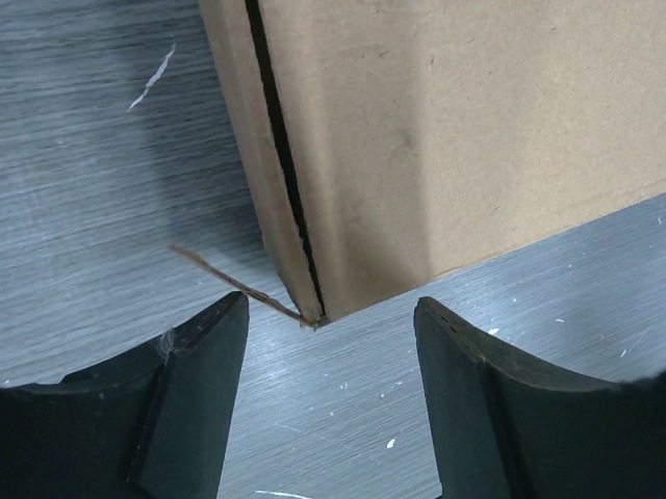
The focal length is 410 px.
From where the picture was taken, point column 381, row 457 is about 11.6 in away.
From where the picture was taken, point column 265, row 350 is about 8.0 in away.
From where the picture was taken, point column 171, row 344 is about 3.8 in away.
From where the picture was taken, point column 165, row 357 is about 3.4 in away.
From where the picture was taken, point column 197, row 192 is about 6.0 in away.
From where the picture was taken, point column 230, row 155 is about 5.9 in away.
